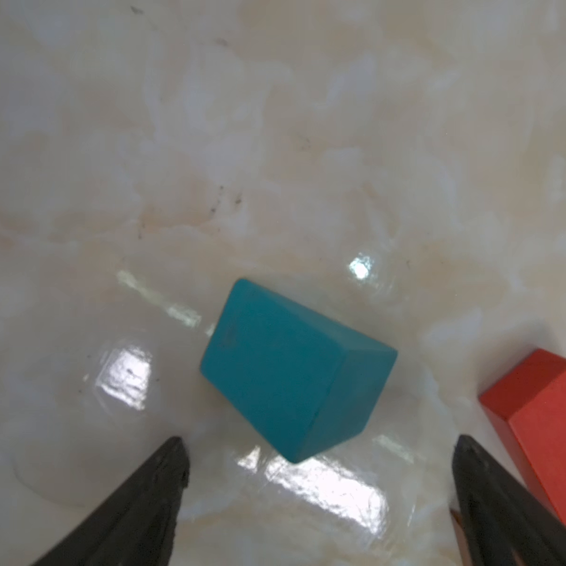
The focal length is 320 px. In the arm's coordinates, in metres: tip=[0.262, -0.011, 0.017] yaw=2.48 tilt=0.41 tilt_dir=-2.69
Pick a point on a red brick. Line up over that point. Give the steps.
Red brick: at (560, 441)
Where the gripper would land: (317, 436)
Error right in the picture ≈ 0.078 m
Error up in the picture ≈ -0.001 m
Picture right, in the arm's axes = (cos(yaw), sin(yaw)) = (cos(2.48), sin(2.48)) = (-0.789, 0.614)
Picture up, in the arm's axes = (-sin(yaw), cos(yaw)) = (-0.614, -0.789)
Move = error right × picture right + error up × picture up = 0.078 × (-0.789, 0.614) + (-0.001) × (-0.614, -0.789) = (-0.061, 0.049) m
Target = tip + move = (0.262, -0.011) + (-0.061, 0.049) = (0.201, 0.038) m
Length of the move = √((-0.061)² + 0.049²) = 0.078 m
Lined up before the move (within 0.02 m)? 0.078 ≥ 0.02, so no
